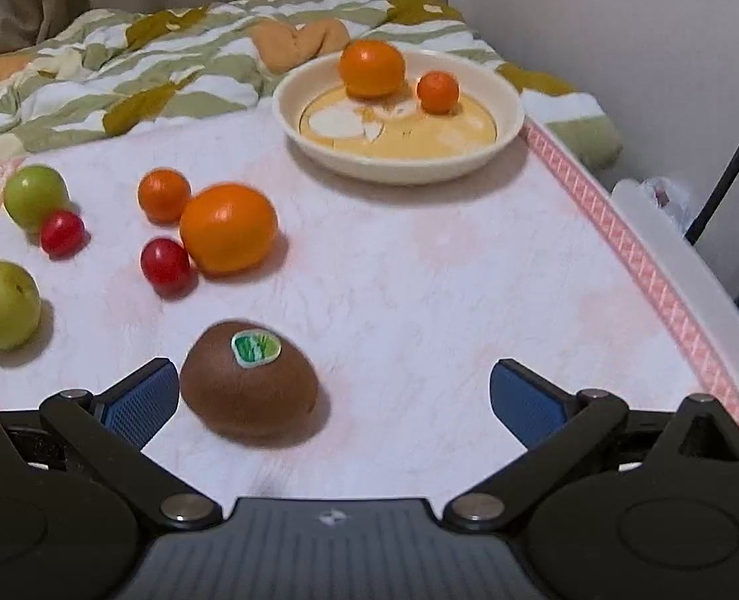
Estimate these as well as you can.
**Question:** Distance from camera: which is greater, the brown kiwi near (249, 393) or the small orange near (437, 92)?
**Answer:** The small orange.

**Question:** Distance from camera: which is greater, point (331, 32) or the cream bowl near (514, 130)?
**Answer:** Point (331, 32).

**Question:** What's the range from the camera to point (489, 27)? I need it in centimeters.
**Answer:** 114.3 cm.

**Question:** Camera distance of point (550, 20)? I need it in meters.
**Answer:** 0.905 m.

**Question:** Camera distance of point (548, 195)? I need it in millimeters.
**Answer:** 336 mm.

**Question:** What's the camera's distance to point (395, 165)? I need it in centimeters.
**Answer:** 30.5 cm.

